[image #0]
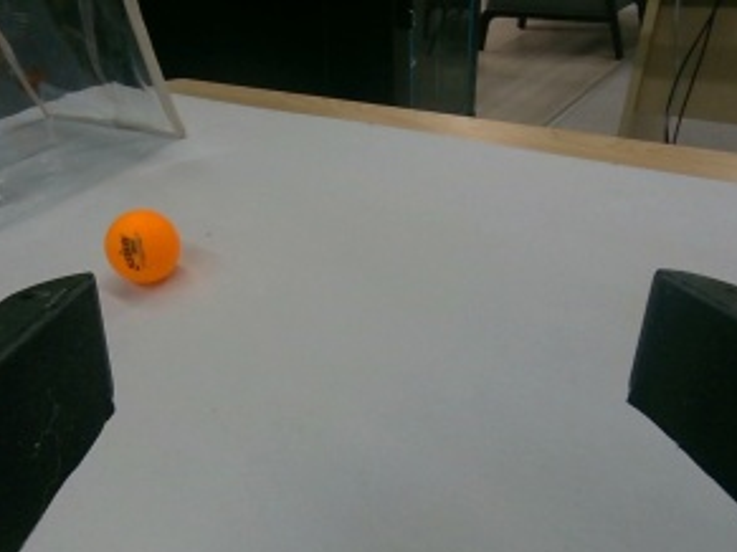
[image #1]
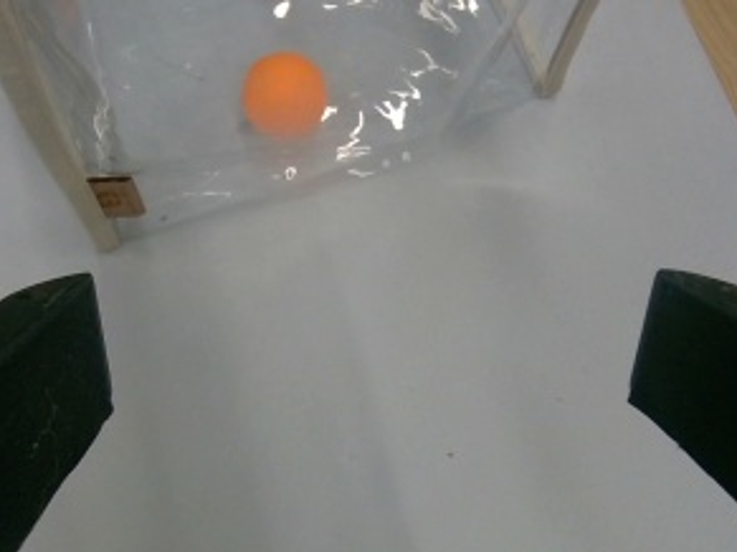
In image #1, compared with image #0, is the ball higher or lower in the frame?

higher

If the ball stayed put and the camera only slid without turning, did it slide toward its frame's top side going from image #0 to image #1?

no

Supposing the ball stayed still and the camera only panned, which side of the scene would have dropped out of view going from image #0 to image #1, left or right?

right

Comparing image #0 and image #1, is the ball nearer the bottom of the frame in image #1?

no

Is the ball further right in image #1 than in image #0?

yes

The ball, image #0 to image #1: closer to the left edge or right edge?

right edge

